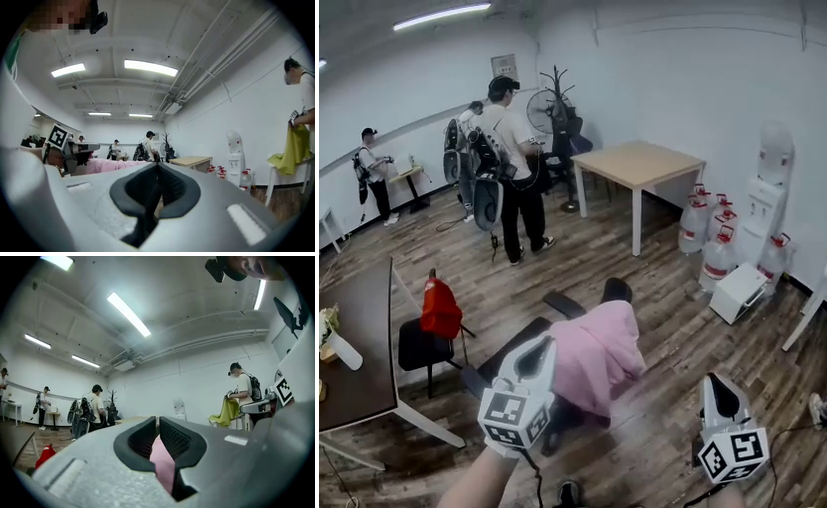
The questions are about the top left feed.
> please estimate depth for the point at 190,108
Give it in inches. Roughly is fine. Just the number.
120
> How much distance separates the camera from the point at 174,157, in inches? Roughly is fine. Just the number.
126
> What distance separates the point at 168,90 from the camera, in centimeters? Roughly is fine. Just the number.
306
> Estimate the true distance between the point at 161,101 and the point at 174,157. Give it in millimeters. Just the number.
2921
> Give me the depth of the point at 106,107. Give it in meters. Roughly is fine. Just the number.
3.86
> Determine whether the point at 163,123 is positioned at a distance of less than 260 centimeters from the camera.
No.
